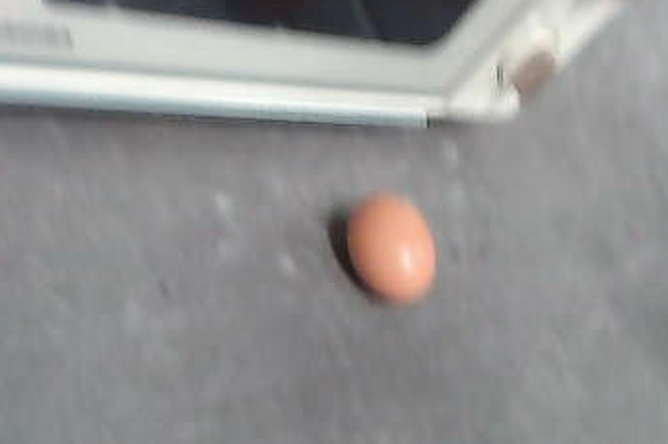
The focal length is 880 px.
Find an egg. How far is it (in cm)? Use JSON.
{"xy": [391, 245], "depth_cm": 44.6}
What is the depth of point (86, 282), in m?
0.38
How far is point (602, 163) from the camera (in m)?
0.66
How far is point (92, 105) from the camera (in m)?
0.42
